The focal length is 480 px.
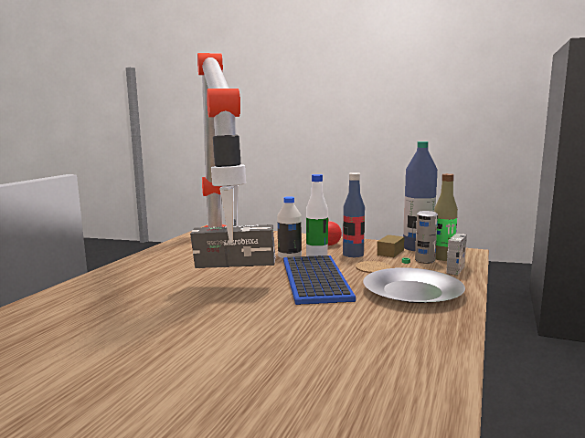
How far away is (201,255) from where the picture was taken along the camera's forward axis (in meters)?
1.102

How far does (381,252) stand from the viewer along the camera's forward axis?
1.355 m

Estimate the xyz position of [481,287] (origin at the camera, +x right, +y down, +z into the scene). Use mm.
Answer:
(431, 158, 1107)

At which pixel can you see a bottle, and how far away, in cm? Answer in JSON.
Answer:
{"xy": [316, 220], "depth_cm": 130.1}

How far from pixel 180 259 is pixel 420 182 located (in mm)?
701

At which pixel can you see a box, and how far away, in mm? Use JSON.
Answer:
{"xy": [456, 254], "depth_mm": 1182}

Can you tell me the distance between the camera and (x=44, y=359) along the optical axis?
2.649 ft

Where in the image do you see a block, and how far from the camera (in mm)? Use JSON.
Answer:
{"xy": [390, 245], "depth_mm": 1337}

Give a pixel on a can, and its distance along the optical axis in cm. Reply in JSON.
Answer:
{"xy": [426, 236], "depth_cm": 126.5}

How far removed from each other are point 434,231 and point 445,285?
0.206 m

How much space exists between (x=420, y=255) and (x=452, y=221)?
12.4 cm

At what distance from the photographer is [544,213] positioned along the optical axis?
8.379ft

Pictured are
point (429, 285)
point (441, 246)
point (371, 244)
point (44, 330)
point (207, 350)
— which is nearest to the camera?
point (207, 350)

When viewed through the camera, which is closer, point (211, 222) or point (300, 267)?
point (300, 267)

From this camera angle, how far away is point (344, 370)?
2.503ft

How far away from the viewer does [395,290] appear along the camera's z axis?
1.085 metres

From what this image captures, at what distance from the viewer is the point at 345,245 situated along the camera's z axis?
1349 mm

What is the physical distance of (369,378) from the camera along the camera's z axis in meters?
0.739

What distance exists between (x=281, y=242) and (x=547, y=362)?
1536 millimetres

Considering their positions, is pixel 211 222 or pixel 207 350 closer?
pixel 207 350

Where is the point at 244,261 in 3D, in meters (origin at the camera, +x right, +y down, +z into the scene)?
(-0.109, 0.097, 1.103)
